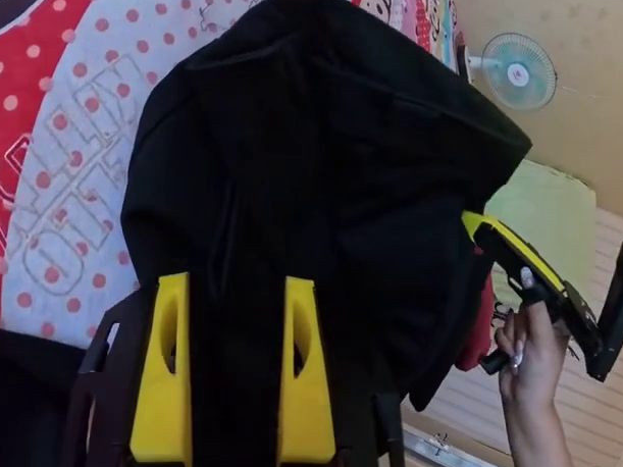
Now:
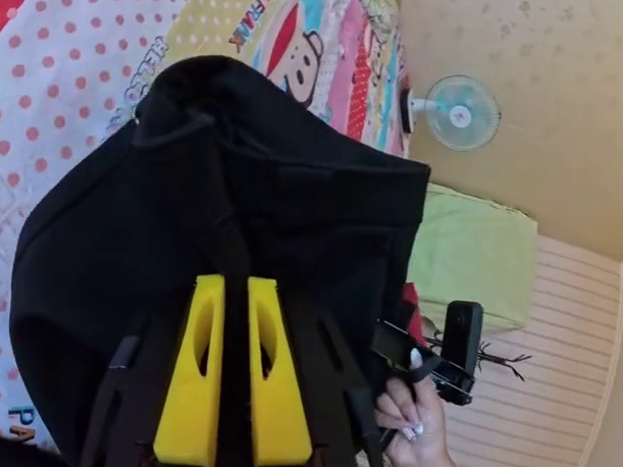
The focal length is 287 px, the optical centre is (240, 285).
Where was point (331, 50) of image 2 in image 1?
[396, 1]
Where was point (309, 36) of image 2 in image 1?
out of view
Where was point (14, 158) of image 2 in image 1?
[153, 58]
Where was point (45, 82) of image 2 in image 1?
out of view
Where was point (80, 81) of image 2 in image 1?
out of view
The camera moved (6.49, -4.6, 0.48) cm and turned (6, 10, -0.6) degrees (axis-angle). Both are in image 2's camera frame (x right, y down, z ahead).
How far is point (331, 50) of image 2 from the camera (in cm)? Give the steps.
Match in image 1: (396, 1)
Lens distortion: too large to triangulate
Depth by eye ≈ 44.0 cm
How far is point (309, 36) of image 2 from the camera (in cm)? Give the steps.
Match in image 1: out of view, so can't triangulate
Depth by eye ≈ 36.7 cm
